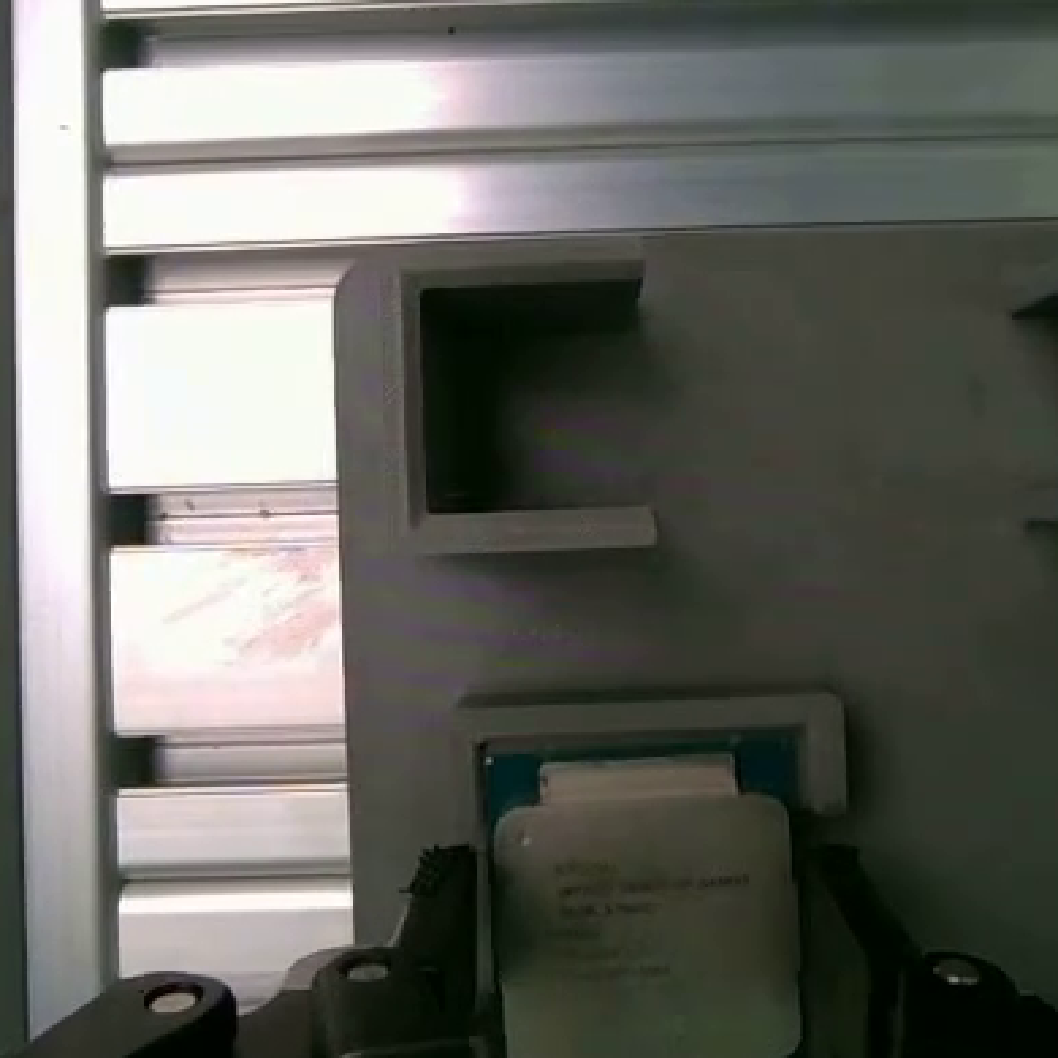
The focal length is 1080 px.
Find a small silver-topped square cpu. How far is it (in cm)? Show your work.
Position in the image: (647, 931)
Opposite edges: (498, 952), (796, 938)
Apparent span = √((796 - 498)² + (952 - 938)²) = 298 px
Physical span ≈ 4.2 cm
Depth = focal length × physical span / apparent span = 1080 × 4.2 / 298 = 15.2 cm
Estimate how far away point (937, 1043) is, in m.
0.105
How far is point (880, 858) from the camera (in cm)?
16.8
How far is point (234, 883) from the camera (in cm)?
17.6
